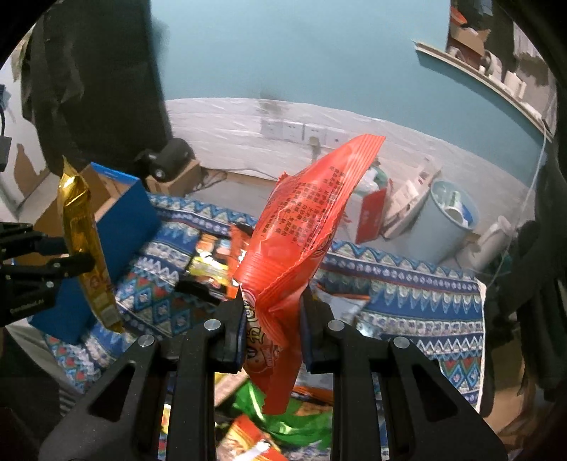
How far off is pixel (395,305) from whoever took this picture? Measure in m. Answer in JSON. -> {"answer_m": 0.286}
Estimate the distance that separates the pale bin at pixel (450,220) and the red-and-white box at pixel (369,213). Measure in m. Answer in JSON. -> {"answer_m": 0.290}
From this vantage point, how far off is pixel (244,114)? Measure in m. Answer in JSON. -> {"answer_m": 0.794}
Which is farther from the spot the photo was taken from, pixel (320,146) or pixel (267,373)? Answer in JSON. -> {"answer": "pixel (320,146)"}
